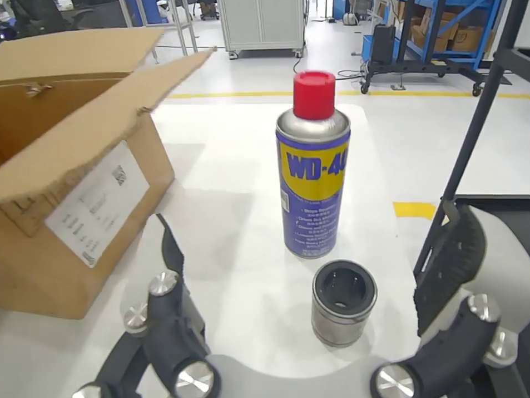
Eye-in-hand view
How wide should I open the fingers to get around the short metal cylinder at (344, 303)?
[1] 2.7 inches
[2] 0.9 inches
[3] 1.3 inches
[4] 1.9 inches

[4]

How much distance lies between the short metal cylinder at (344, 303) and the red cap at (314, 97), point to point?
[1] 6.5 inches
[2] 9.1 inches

[1]

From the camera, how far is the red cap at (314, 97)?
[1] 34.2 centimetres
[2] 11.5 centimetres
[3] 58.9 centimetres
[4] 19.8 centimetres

[4]

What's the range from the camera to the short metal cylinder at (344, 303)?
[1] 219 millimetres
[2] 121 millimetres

[1]

